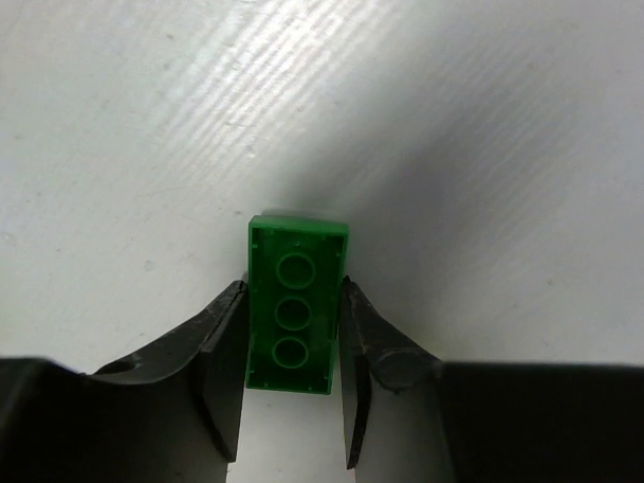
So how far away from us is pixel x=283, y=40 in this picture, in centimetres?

12.4 cm.

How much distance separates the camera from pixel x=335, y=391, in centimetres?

16.6 cm.

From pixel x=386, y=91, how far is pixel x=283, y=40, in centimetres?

3.4 cm.

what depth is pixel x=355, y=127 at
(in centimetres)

13.1 cm.

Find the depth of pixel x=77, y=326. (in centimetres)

16.4 cm.

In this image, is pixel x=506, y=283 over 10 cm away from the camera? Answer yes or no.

Yes.

